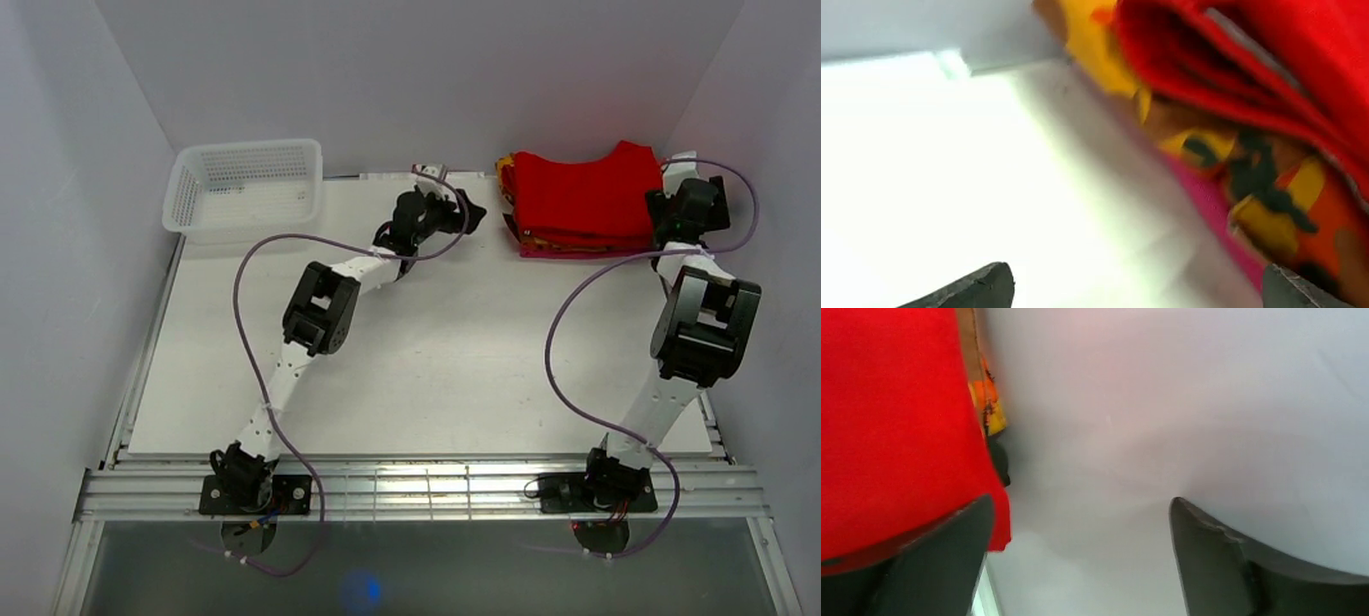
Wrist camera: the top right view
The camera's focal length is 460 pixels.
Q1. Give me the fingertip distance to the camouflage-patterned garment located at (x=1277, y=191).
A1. 8.8 cm

